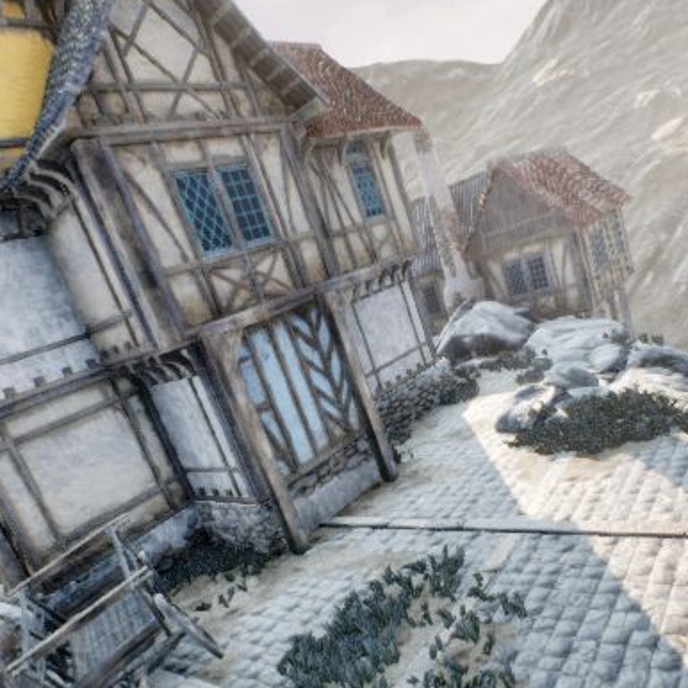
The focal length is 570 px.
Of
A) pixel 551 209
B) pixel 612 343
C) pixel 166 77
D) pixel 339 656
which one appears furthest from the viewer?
pixel 551 209

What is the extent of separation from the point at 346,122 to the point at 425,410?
23.6ft

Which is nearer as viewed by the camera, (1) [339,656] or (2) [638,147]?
(1) [339,656]

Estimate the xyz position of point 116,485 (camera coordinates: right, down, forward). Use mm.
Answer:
(-4024, 2561, 10091)

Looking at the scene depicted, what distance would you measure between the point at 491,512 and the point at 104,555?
21.6ft

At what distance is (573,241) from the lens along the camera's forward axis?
2052 cm

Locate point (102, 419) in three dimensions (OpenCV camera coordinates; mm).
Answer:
(-4237, 1390, 10183)

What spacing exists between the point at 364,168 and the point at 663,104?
70.0m

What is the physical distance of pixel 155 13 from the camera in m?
9.73

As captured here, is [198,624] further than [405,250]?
No

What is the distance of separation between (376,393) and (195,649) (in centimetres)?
785

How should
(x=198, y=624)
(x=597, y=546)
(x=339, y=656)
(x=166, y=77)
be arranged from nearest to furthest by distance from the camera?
(x=339, y=656) → (x=597, y=546) → (x=198, y=624) → (x=166, y=77)

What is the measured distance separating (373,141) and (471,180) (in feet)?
37.3

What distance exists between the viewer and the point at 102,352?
33.2 ft

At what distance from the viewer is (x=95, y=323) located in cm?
1003

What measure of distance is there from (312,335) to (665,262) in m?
41.8

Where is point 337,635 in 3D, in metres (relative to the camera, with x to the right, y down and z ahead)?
(-0.08, 3.63, 6.66)

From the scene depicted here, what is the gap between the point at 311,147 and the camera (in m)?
12.7

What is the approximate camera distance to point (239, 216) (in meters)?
10.1

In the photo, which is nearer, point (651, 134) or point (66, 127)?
point (66, 127)

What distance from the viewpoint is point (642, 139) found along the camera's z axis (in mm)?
65235

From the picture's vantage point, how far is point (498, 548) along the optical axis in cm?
747

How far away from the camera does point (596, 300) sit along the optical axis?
20789 millimetres
